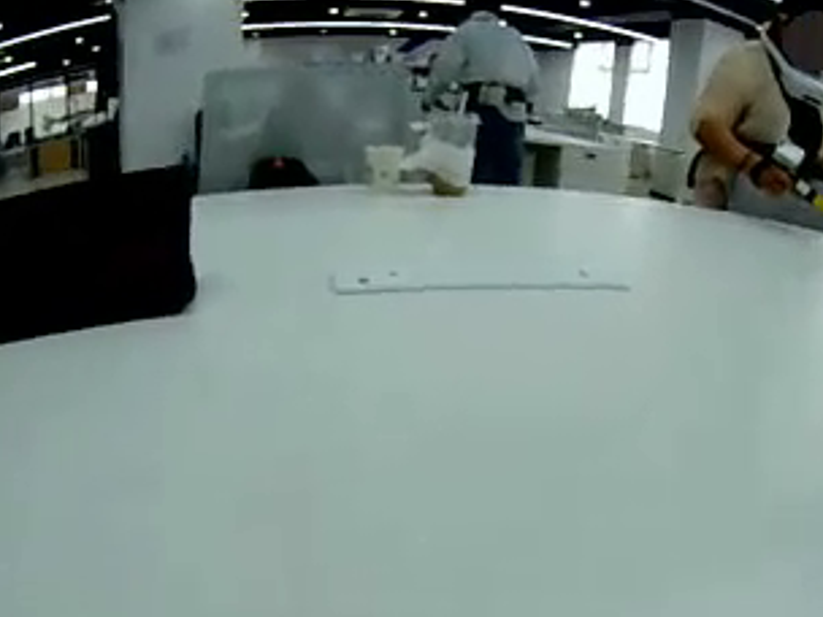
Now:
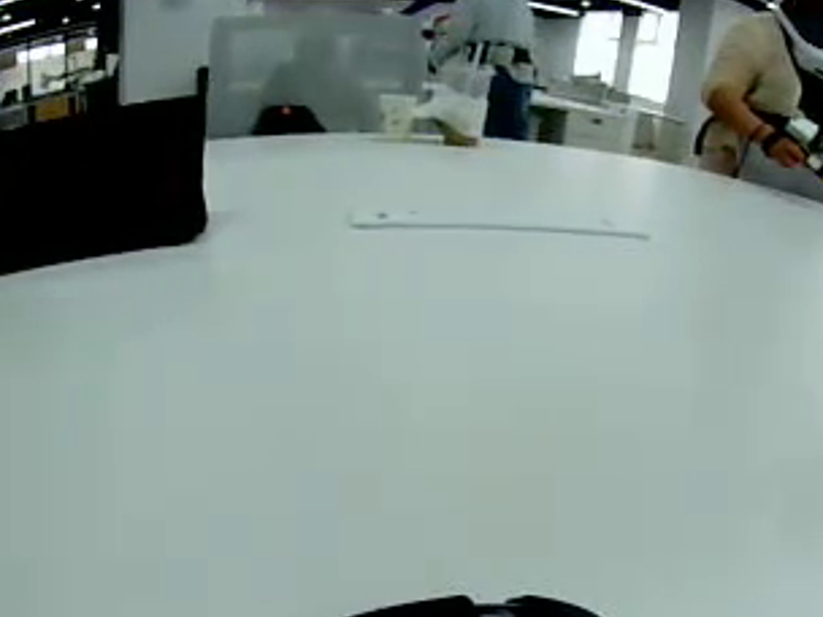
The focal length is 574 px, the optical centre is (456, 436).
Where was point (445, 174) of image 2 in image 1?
[430, 230]
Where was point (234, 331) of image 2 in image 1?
[218, 409]
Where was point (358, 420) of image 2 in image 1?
[330, 501]
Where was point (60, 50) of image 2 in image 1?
[62, 91]
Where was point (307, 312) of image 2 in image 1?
[287, 388]
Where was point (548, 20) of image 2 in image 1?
[541, 53]
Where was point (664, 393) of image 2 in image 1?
[630, 459]
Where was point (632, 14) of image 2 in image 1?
[624, 44]
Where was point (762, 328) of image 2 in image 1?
[738, 380]
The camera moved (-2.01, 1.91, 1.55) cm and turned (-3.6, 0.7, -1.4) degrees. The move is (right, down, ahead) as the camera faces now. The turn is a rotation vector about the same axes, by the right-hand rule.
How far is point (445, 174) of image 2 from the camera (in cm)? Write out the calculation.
In image 1: (430, 230)
Lens distortion: too large to triangulate
Depth by eye ≈ 67.8 cm
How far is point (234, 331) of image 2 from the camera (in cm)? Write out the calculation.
In image 1: (218, 409)
Lens distortion: too large to triangulate
Depth by eye ≈ 30.2 cm
